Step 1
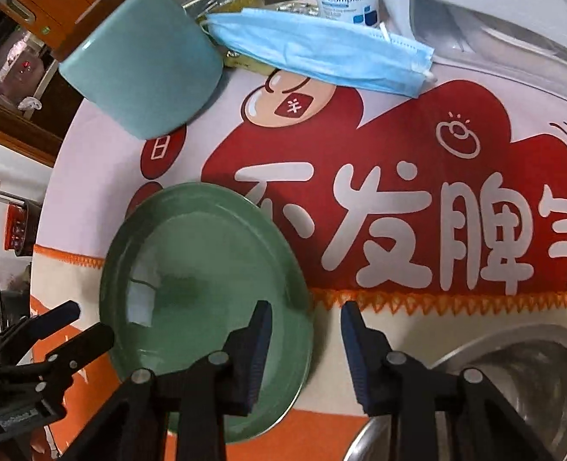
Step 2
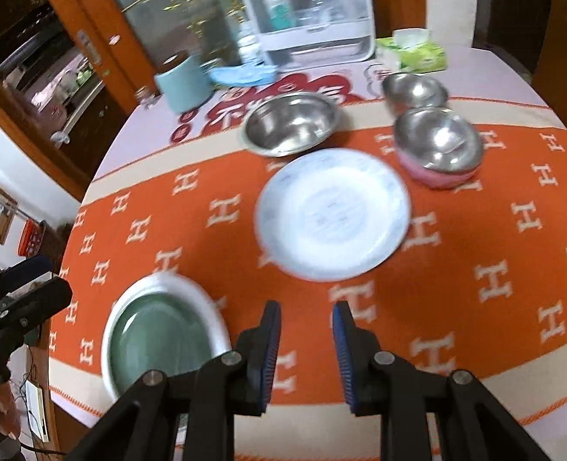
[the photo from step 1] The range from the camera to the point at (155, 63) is 14.4 centimeters.
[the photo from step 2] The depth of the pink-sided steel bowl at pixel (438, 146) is 28.9 centimeters.
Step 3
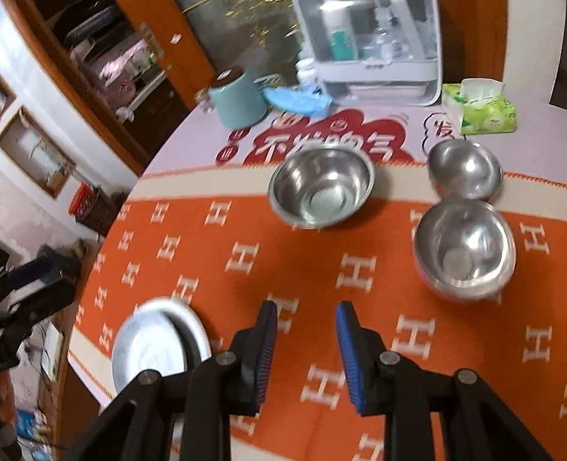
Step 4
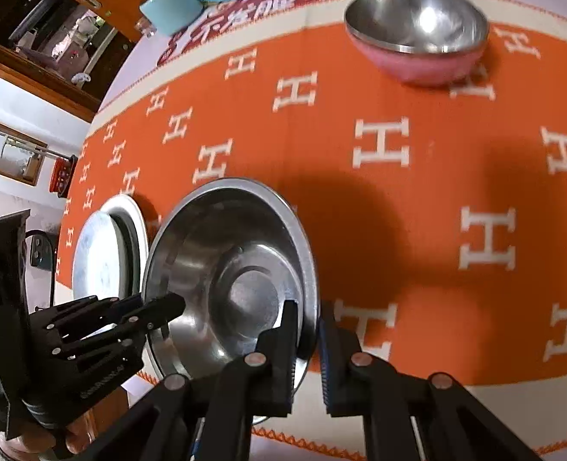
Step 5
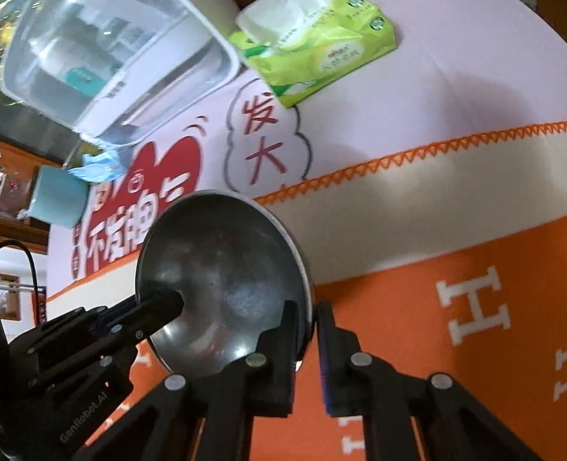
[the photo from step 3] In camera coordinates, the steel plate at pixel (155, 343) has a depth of 35.1 centimeters.
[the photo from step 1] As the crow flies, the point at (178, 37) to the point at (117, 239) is 16.0 centimeters.
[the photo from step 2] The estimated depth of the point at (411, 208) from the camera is 29.8 centimeters.
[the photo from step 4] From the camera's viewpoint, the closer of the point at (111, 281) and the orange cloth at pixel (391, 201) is the orange cloth at pixel (391, 201).
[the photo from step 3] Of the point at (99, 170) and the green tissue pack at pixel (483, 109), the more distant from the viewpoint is the point at (99, 170).
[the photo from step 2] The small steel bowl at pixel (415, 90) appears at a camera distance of 34.5 centimeters.
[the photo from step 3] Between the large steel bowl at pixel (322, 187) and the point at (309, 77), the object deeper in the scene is the point at (309, 77).
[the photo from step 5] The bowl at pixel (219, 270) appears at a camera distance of 15.2 centimeters.
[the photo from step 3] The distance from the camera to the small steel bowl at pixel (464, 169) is 29.6 centimeters.
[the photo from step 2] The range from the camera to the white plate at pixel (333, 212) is 31.6 centimeters.
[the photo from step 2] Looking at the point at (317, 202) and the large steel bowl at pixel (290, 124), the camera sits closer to the point at (317, 202).
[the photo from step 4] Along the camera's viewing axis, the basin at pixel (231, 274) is 18.6 centimeters out.
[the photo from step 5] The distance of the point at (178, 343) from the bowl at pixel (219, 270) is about 5.6 centimeters.
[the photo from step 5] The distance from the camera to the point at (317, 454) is 15.3 centimeters.
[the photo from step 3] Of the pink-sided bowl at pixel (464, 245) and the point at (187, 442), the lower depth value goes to the point at (187, 442).
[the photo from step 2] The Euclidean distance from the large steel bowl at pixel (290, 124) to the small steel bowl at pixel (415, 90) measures 21.8 centimeters.
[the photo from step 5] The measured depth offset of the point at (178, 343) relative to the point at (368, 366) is 7.8 centimeters.
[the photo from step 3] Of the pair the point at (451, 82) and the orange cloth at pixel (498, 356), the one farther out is the point at (451, 82).
